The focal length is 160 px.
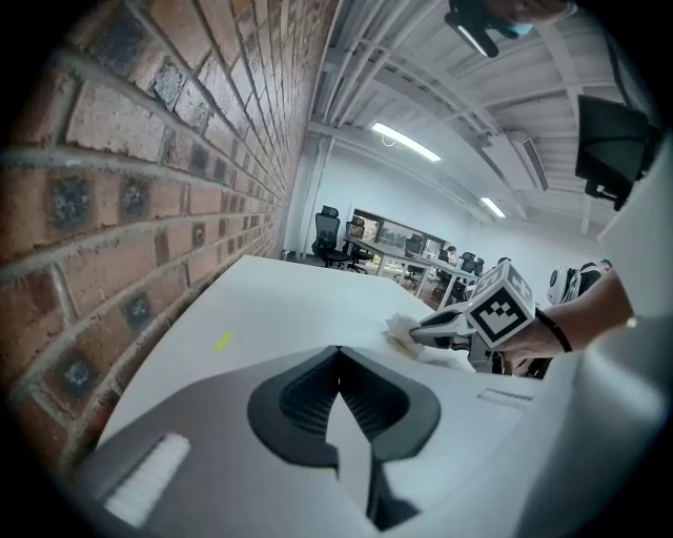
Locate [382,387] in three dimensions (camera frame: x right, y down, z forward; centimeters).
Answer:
(2.3, 5.7, 6.3)

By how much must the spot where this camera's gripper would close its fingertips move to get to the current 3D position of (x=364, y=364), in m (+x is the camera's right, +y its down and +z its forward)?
(0.008, -0.001, -0.032)

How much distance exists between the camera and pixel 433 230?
12.765 ft

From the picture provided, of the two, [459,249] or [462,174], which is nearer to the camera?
[462,174]

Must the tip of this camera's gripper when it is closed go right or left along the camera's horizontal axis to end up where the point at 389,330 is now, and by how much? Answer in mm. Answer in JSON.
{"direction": "right", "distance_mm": 98}

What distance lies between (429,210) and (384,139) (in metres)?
2.210

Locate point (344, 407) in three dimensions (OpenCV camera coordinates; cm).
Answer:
(1.1, 15.1, 13.9)

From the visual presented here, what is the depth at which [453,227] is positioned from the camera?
3994 mm

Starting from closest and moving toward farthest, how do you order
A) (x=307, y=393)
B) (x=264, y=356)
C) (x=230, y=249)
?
(x=307, y=393), (x=264, y=356), (x=230, y=249)

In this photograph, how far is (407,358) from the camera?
0.227m

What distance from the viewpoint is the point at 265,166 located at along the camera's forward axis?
0.560 metres

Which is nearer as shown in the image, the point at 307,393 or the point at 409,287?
the point at 307,393

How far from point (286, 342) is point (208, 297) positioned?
6.81 inches

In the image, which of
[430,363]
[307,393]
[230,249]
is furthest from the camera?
[230,249]

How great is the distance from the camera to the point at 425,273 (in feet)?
6.325

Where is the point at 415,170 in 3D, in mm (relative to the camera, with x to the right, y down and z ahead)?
(1709, -2042, 2797)

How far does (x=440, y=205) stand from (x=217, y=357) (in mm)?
5009

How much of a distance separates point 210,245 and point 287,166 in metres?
1.299

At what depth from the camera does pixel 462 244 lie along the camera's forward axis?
4241 mm

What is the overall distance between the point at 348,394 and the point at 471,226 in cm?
615.1

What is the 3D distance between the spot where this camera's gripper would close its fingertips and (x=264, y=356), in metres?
0.130

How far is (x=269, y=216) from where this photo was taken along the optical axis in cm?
95.3

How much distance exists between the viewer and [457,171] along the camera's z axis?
2.666m

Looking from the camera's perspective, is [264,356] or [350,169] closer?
[264,356]

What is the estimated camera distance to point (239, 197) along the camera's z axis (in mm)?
380

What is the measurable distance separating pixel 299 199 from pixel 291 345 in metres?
3.391

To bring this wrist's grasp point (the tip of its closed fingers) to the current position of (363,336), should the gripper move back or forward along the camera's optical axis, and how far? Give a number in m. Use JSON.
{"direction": "forward", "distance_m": 0.153}
